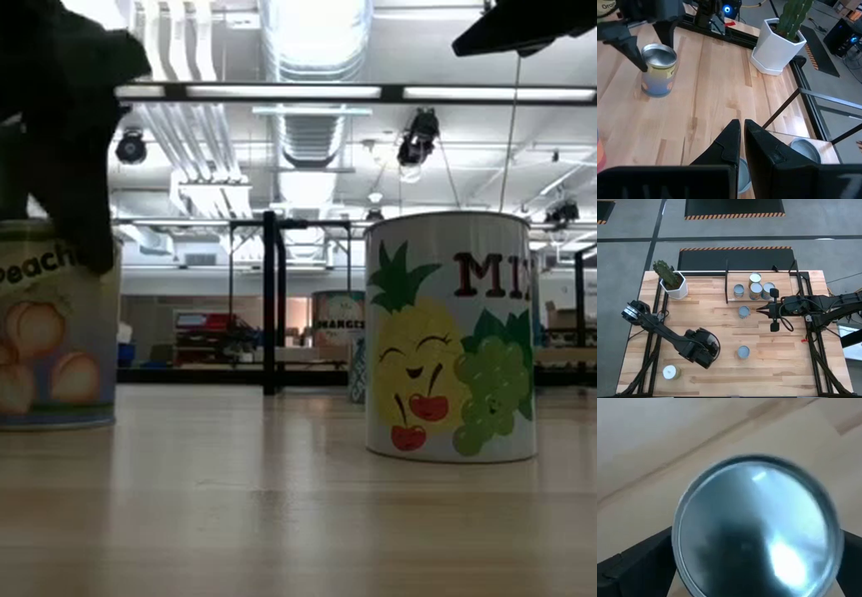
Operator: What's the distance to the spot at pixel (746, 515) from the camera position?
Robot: 9.3 centimeters
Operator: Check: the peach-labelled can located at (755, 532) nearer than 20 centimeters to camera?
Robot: yes
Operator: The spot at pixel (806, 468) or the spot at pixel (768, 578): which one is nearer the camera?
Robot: the spot at pixel (768, 578)
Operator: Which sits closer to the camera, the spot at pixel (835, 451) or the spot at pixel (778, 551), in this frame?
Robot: the spot at pixel (778, 551)
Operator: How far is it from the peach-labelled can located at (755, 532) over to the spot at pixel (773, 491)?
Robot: 2.0 centimeters
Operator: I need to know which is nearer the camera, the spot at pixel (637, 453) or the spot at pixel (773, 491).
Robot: the spot at pixel (773, 491)
